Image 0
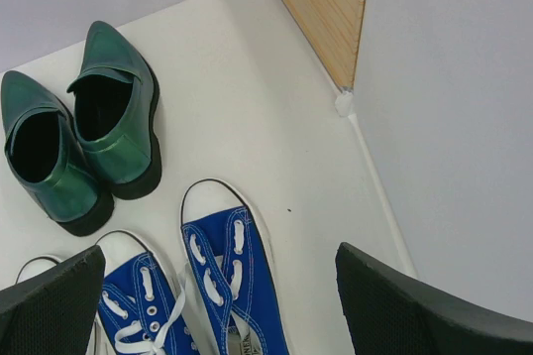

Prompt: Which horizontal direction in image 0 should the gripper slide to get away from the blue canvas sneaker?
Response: right

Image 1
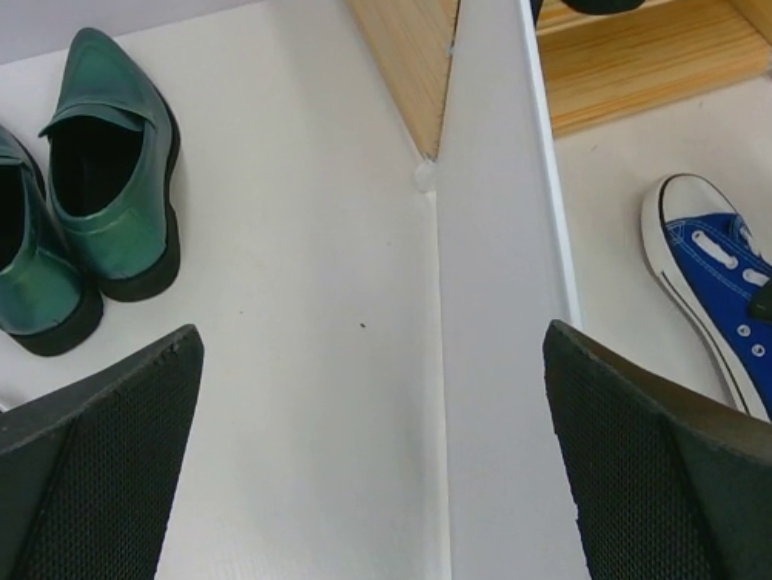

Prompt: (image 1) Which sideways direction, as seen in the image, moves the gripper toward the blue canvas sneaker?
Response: right

